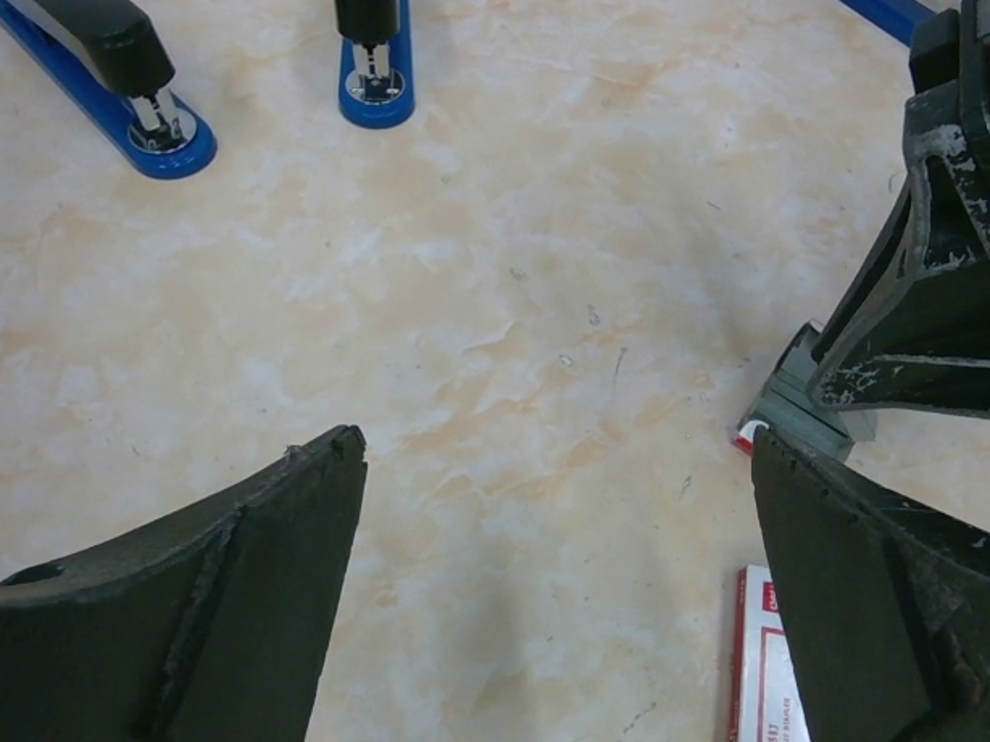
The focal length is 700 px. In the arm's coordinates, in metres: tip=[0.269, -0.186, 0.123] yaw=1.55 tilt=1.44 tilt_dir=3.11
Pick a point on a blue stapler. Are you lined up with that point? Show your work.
Blue stapler: at (86, 33)
Going straight down, the gripper lands at: (520, 580)
Gap right in the image ≈ -0.178 m
Gap up in the image ≈ 0.182 m
Image right, in the arm's axes = (cos(yaw), sin(yaw)) = (cos(1.55), sin(1.55)) = (0.021, 1.000)
Image up, in the arm's axes = (-sin(yaw), cos(yaw)) = (-1.000, 0.021)
Move = gap right · image right + gap up · image up = -0.178 · (0.021, 1.000) + 0.182 · (-1.000, 0.021) = (-0.186, -0.174) m
Target = tip + move = (0.269, -0.186) + (-0.186, -0.174) = (0.083, -0.360) m
Length of the move = √((-0.186)² + (-0.174)²) = 0.255 m
Lined up (within 0.02 m)? 0.255 ≥ 0.02, so no
